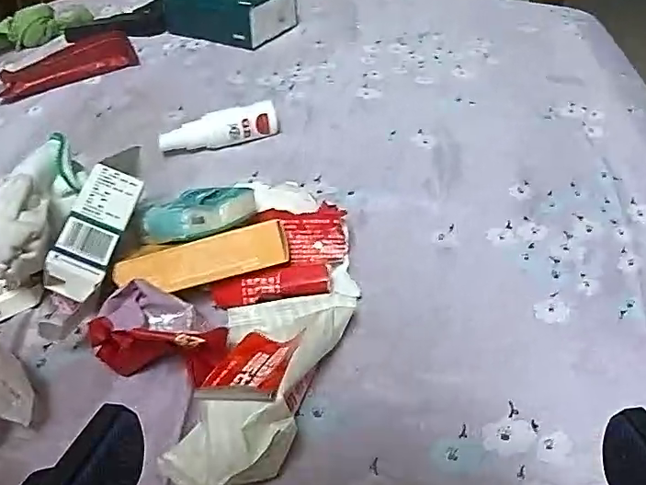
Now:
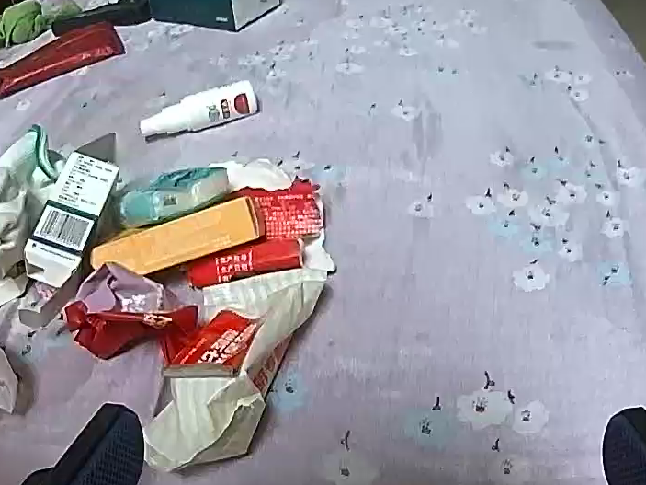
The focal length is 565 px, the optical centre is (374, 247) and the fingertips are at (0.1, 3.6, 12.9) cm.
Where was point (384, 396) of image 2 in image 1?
[412, 423]
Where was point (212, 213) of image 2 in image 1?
[241, 234]
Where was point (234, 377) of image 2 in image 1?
[270, 402]
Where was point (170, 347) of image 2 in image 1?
[197, 367]
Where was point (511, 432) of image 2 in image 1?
[535, 460]
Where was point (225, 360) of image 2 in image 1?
[258, 384]
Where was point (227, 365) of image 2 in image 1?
[261, 389]
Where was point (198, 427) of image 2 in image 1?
[231, 451]
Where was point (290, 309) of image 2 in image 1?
[322, 335]
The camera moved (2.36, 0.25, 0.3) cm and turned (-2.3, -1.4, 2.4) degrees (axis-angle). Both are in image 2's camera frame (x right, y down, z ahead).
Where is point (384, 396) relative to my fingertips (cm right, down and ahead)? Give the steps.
Same point in image 1: (412, 423)
Lens distortion: small
With the camera's turn undone = (412, 423) rotated by (2.3, 1.4, -2.4) degrees = (432, 397)
Shift in x = 432 - 384 = 48 px
Pixels from centre = 432 - 374 = 58 px
Depth = (focal length × move right - pixels from centre × move ahead) / shift = (565 × 2.36 - 58 × 0.3) / 48 = (1333.4 - 17.4) / 48 = 1316 / 48 = 27.4 cm
Right of the camera = (x - centre x) × depth / focal length = (384 - 374) × 27.4 / 565 = 0.5 cm
Down from the camera = (y - centre y) × depth / focal length = (396 - 247) × 27.4 / 565 = 7.2 cm
From the fingertips = (right, down, depth) - fingertips = (0.5, 7.2, 27.4) - (0.1, 3.6, 12.9) = (0.4, 3.6, 14.5) cm
Between the fingers? no
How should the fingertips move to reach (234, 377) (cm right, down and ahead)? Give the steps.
Same point in image 1: (270, 402)
Lens distortion: small
With the camera's turn undone = (270, 402) rotated by (2.3, 1.4, -2.4) degrees = (291, 381)
Shift in x = 291 - 234 = 57 px
Pixels from centre = 291 - 374 = -83 px
Depth = (focal length × move right - pixels from centre × move ahead) / shift = (565 × 2.36 - (-83) × 0.3) / 57 = (1333.4 - (-24.9)) / 57 = 1358.3 / 57 = 23.8 cm
Right of the camera ≈ -6.1 cm
Down from the camera ≈ 5.7 cm
From the fingertips = (right, down, depth) - fingertips = (-6.1, 5.7, 23.8) - (0.1, 3.6, 12.9) = (-6.2, 2.1, 10.9) cm
Between the fingers? no
